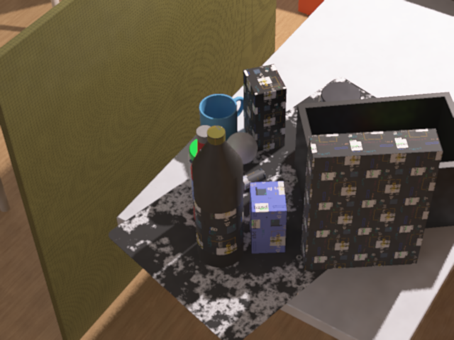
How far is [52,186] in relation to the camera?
6.268 ft

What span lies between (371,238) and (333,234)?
0.238ft

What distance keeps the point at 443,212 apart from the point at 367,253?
0.181 meters

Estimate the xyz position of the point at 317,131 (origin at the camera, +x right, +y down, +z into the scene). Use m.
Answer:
(0.180, -0.077, 1.703)

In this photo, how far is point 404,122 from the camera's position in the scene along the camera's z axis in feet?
5.611

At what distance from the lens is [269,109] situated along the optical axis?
5.687 ft

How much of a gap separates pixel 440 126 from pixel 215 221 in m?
0.524

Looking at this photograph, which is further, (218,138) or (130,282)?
(130,282)

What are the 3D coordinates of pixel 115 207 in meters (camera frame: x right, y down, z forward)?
(-0.285, 0.095, 2.196)

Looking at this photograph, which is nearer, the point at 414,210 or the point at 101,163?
the point at 414,210

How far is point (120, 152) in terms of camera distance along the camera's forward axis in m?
2.110

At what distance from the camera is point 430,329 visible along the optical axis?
231.2 cm

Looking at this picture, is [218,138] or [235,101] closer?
[218,138]

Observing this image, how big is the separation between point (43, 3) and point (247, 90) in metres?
1.874

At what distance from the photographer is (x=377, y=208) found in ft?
4.846

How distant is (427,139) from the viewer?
140.2 cm

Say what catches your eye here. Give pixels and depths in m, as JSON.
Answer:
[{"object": "mug", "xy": [221, 110], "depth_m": 1.856}, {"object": "box", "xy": [267, 217], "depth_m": 1.549}]

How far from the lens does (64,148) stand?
6.217 feet
